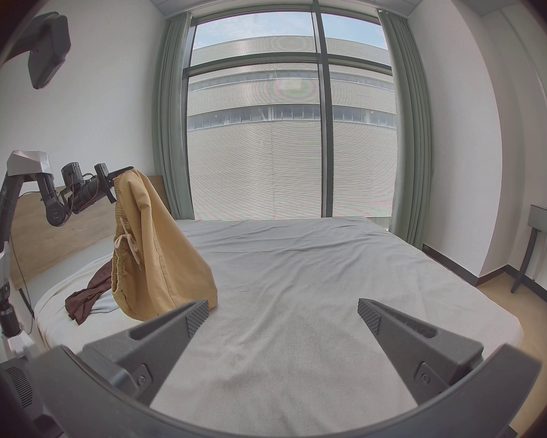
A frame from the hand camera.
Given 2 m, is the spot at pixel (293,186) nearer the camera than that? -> yes
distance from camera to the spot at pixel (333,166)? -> approximately 1.38 m
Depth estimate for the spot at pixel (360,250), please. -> approximately 0.77 m
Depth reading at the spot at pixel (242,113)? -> approximately 1.41 m
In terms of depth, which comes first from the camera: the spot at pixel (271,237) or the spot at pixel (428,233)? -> the spot at pixel (271,237)
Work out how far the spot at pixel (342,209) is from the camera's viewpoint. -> approximately 1.47 m
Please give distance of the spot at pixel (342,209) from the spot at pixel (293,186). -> approximately 0.53 m
